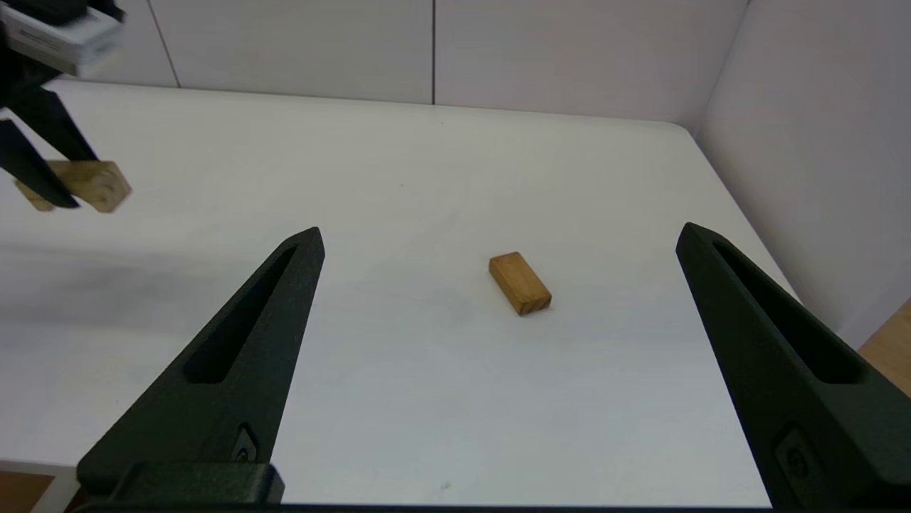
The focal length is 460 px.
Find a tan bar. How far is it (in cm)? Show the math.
Pixel: (519, 283)
Opposite edges: (503, 294), (534, 272)
Size in the image = √((534 − 503)² + (294 − 272)²) = 38 px
Real size ≈ 3.2 cm
Distance from the camera = focal length × real size / size in the image = 460 × 3.2 / 38 = 38.7 cm
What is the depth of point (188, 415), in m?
0.068
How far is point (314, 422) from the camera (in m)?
0.285
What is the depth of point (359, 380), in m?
0.309
